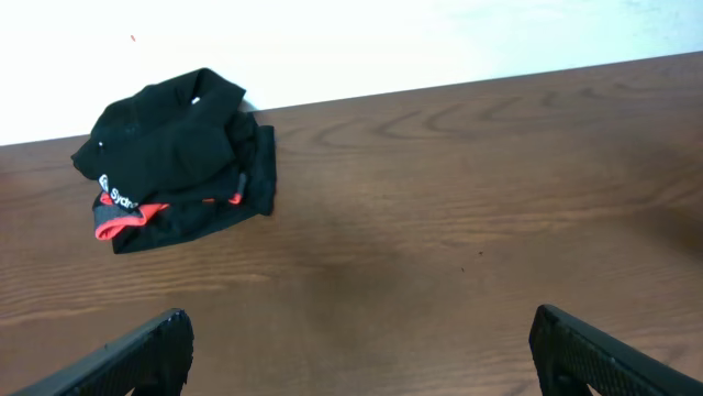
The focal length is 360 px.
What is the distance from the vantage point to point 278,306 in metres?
0.459

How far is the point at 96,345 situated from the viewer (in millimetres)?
434

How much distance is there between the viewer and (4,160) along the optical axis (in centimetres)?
62.3

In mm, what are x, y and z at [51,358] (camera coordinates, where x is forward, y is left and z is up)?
(427, 366, -193)

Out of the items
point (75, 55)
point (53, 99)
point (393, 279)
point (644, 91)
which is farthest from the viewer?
point (644, 91)

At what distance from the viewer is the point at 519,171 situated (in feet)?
1.905

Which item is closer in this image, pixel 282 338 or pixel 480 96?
pixel 282 338

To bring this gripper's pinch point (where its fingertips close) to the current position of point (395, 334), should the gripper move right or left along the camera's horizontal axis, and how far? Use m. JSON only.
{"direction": "right", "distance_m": 0.052}

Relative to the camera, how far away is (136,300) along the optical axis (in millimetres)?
467

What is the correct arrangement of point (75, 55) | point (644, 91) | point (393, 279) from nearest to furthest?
1. point (393, 279)
2. point (75, 55)
3. point (644, 91)

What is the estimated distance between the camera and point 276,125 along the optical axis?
2.152 ft

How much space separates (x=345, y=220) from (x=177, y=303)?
0.824 feet

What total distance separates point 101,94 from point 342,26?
1.391 feet

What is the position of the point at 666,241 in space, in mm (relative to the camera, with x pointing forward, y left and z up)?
(499, -441, -61)

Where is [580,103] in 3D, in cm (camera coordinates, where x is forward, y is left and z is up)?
(67.2, -43.1, 18.0)

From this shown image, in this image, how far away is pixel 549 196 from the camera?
54.9cm

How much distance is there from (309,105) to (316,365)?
0.467 metres

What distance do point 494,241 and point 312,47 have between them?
427 mm

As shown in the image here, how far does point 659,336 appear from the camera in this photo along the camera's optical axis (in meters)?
0.425

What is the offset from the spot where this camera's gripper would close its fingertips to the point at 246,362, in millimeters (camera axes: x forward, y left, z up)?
(324, 126, -160)

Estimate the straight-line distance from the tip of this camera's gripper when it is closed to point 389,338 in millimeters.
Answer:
366

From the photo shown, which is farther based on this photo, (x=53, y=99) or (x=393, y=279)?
(x=53, y=99)

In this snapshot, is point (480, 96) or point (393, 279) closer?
point (393, 279)

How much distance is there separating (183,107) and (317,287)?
31.5cm

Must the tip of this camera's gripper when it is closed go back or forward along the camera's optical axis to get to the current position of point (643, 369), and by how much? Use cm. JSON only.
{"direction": "back", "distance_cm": 3.4}

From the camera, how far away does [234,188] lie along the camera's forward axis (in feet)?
1.599

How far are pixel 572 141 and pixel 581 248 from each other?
0.712ft
